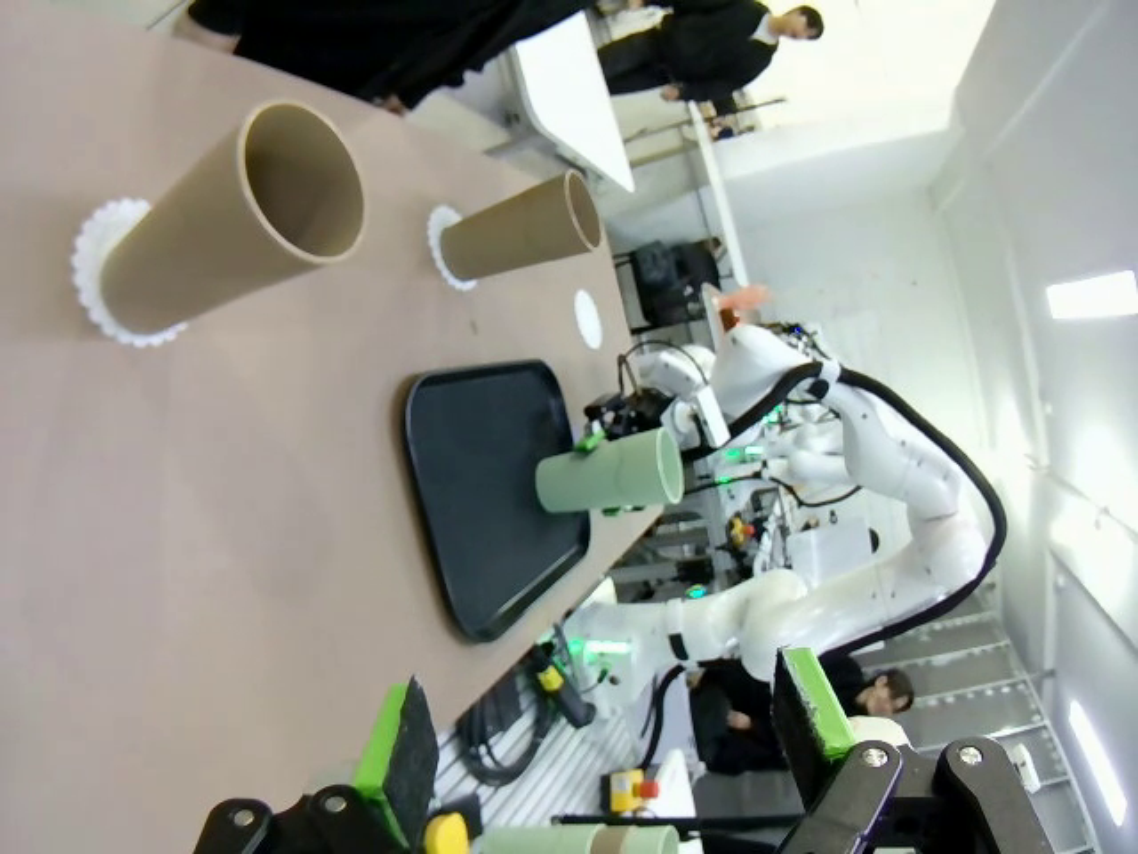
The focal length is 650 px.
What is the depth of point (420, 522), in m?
0.559
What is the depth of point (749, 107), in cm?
389.8
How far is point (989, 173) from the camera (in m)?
3.209
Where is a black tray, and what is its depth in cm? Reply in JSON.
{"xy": [480, 426], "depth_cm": 67.4}
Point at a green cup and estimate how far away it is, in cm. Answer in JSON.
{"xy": [633, 470], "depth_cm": 71.7}
